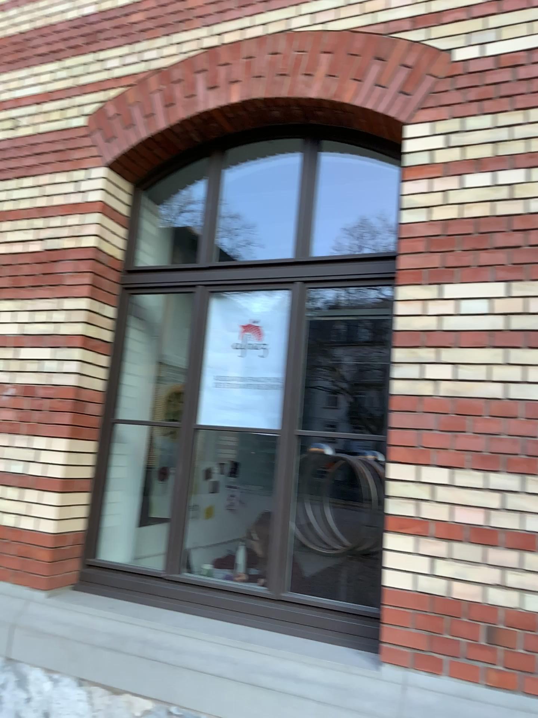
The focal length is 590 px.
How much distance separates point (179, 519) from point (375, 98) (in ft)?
7.56

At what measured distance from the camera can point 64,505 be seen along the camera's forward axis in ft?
10.5

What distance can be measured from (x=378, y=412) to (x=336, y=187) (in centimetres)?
235

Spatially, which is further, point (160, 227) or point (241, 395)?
point (160, 227)

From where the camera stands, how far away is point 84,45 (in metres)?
3.65

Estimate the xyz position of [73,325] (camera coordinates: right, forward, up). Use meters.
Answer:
(-1.09, 3.32, 0.14)

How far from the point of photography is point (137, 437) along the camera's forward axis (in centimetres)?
393

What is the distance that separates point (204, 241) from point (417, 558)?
243cm

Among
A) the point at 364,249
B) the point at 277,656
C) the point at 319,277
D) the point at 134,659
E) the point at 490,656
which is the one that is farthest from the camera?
the point at 364,249

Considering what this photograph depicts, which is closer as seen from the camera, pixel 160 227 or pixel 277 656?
pixel 277 656

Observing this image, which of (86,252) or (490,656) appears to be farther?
(86,252)

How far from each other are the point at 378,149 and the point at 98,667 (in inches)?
113

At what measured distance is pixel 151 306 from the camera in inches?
166

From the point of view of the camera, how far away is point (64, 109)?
3607mm

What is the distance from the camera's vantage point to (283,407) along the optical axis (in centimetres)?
298

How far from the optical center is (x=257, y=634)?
2.63 meters

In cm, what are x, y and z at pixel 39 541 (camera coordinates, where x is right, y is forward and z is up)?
(-119, 309, -99)

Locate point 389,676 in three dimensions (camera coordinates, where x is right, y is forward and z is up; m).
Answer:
(0.48, 2.33, -1.27)

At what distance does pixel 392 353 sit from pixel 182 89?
192 centimetres

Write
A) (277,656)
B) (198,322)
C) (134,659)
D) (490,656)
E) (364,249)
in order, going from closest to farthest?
(490,656) < (277,656) < (134,659) < (198,322) < (364,249)

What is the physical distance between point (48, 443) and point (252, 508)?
1.68 meters

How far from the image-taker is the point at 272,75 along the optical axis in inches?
122

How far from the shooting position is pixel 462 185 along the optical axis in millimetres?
2598
